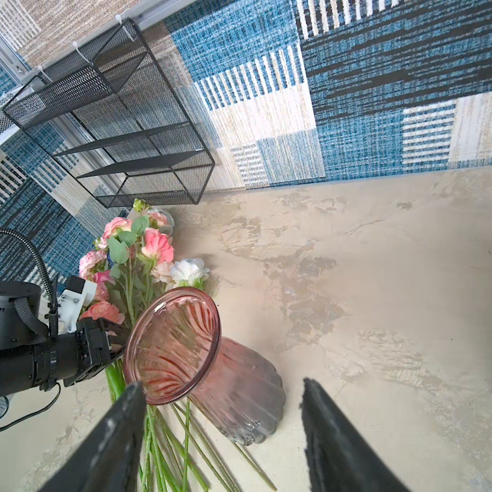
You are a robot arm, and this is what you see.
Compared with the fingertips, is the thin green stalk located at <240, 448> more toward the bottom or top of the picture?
bottom
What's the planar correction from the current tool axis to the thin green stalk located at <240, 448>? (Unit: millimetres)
right by 25 millimetres, down by 301 millimetres
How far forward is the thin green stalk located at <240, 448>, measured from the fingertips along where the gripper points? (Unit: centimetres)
approximately 14.9 centimetres
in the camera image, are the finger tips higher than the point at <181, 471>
yes
